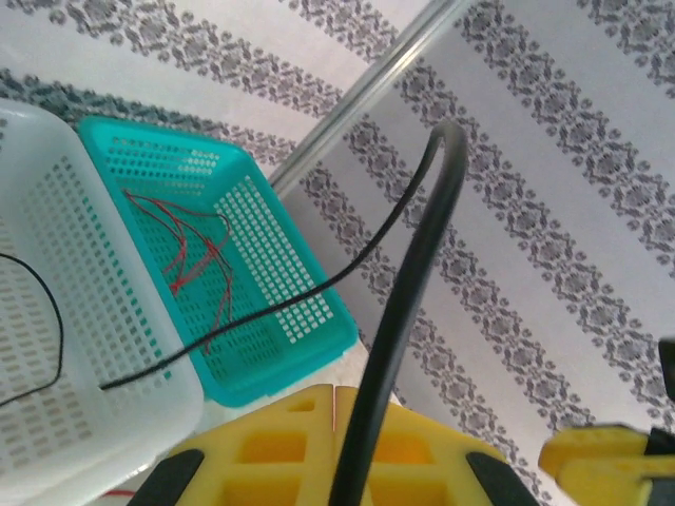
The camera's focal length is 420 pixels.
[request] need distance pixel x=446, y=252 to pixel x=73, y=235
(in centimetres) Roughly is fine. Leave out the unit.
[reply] 56
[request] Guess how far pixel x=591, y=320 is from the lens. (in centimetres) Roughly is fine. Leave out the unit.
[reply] 62
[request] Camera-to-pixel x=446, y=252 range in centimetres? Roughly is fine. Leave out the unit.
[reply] 73
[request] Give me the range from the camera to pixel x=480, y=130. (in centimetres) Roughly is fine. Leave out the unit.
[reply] 68
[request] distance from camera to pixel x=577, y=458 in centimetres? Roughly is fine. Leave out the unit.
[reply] 24
